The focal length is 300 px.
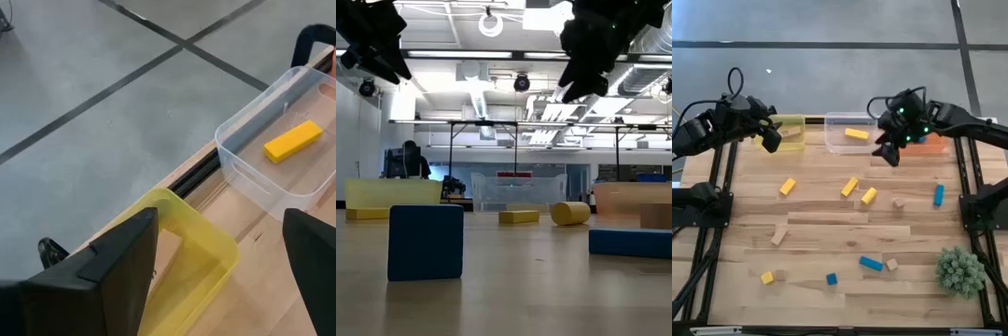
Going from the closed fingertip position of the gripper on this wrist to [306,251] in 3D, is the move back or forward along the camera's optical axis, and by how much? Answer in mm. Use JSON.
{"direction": "back", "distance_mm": 23}

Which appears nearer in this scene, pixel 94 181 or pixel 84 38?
pixel 94 181

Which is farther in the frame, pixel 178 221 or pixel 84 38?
pixel 84 38

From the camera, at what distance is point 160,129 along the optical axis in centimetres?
170.4

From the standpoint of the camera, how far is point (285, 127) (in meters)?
0.46

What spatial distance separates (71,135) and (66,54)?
2.785 ft

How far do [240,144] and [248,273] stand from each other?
18.5 centimetres

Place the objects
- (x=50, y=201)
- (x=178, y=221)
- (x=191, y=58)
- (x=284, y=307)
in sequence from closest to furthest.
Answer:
1. (x=284, y=307)
2. (x=178, y=221)
3. (x=50, y=201)
4. (x=191, y=58)

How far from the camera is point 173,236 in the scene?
0.36m

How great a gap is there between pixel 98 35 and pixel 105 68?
451 mm

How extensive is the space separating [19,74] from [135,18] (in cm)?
98.9

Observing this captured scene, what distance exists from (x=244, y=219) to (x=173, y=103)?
1.50m

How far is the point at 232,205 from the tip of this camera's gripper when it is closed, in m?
0.30

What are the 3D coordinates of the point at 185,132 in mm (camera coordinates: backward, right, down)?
(-1656, 98, -191)

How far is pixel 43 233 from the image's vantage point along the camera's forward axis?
4.678ft

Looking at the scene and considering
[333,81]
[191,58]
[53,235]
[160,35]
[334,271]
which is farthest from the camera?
[160,35]

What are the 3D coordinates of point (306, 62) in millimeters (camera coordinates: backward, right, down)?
(-594, 284, -218)

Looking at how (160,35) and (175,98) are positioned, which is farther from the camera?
(160,35)

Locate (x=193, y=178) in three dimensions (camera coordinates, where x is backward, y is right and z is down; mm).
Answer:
(-412, 36, 15)

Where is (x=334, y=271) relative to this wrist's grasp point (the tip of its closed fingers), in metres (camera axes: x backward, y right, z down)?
(0.037, 0.020, 0.006)

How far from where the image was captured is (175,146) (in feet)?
5.28

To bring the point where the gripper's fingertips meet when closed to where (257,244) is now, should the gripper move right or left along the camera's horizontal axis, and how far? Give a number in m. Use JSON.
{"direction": "right", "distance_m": 0.087}

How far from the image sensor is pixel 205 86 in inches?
73.31

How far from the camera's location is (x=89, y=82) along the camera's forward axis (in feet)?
6.75

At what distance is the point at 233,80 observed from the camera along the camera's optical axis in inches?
73.19

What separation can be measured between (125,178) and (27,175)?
0.53 metres

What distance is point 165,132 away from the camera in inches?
66.27
